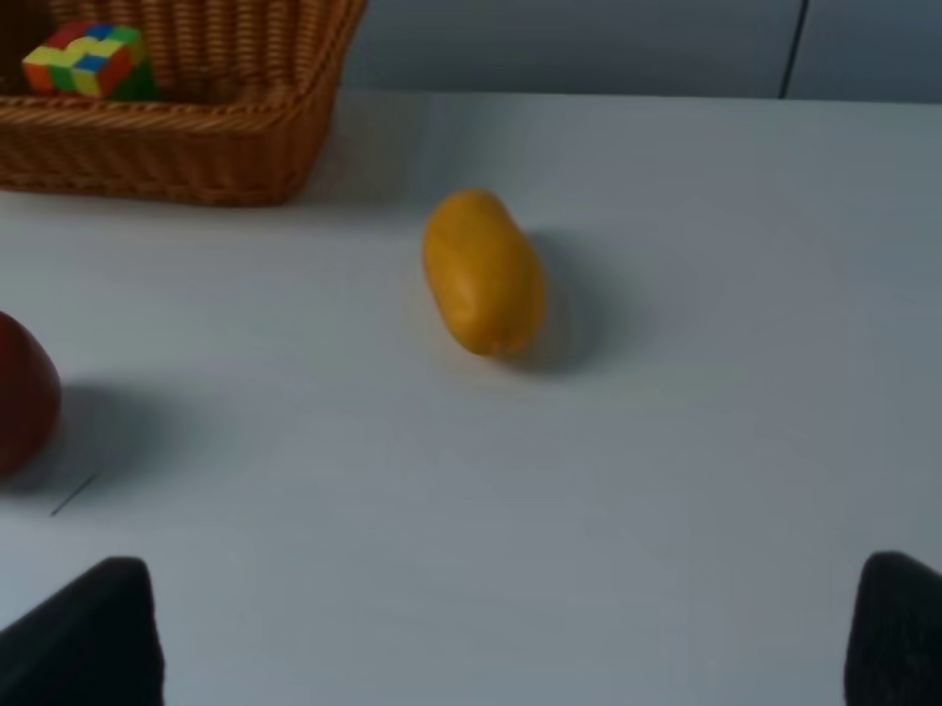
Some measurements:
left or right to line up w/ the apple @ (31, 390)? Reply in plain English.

Relative to the gripper, the apple @ (31, 390) is on the left.

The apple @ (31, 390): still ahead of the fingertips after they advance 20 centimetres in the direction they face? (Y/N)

Y

